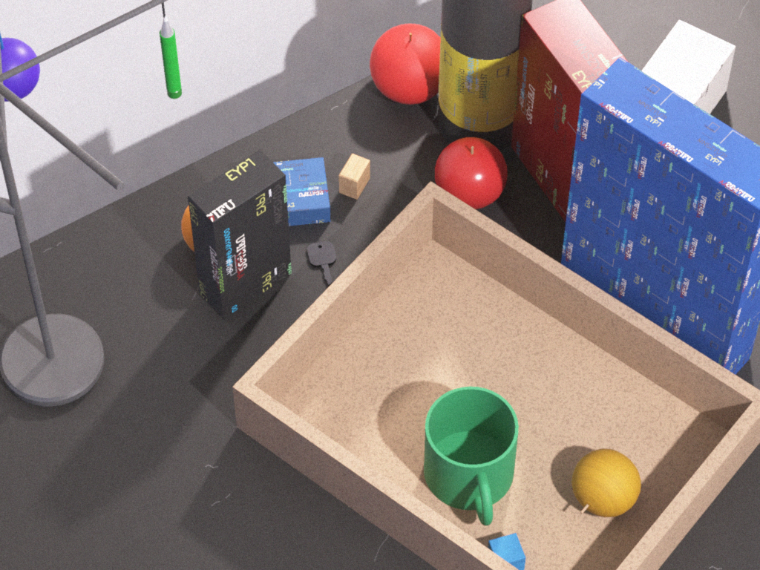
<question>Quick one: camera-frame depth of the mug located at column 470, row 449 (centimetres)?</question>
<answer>212 cm</answer>
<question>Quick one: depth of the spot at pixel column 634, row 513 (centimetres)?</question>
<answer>208 cm</answer>
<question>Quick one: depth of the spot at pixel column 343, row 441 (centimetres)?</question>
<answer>213 cm</answer>
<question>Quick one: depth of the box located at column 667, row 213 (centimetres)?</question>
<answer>200 cm</answer>
